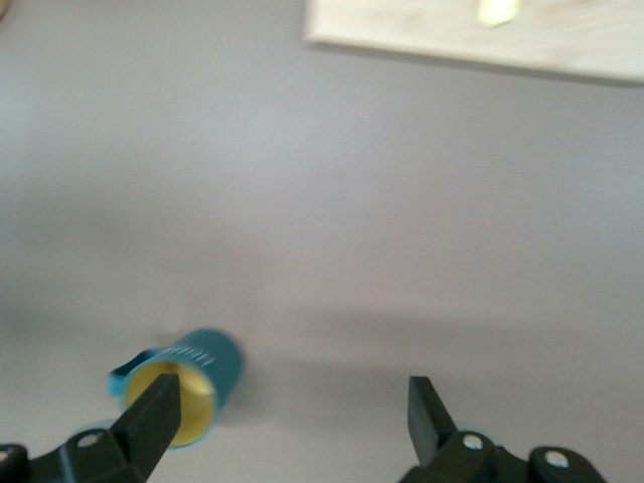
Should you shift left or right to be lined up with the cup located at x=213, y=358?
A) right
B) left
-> B
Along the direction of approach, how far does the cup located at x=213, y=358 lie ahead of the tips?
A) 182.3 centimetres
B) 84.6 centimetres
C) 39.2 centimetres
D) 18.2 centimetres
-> D
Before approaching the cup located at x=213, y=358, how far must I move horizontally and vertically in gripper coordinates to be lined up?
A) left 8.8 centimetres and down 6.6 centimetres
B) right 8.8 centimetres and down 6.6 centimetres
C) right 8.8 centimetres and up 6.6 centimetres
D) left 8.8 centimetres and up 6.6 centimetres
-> A
